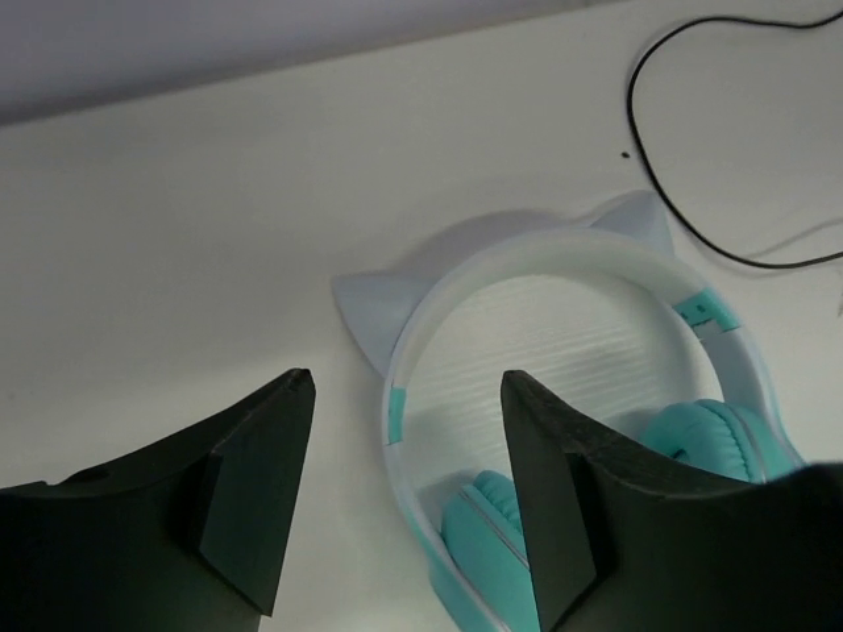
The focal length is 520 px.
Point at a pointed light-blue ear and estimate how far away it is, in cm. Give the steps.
Position in the image: (376, 303)
Opposite edges: (334, 290), (403, 326)
Size in the image = √((403 − 334)² + (326 − 290)²) = 78 px
Actual size ≈ 3.8 cm
Distance = focal length × actual size / size in the image = 520 × 3.8 / 78 = 25.3 cm
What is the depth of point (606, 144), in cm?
27.0
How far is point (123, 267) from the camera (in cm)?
24.1
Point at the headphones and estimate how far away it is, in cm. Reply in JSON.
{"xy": [733, 437], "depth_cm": 20.6}
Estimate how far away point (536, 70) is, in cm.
26.9
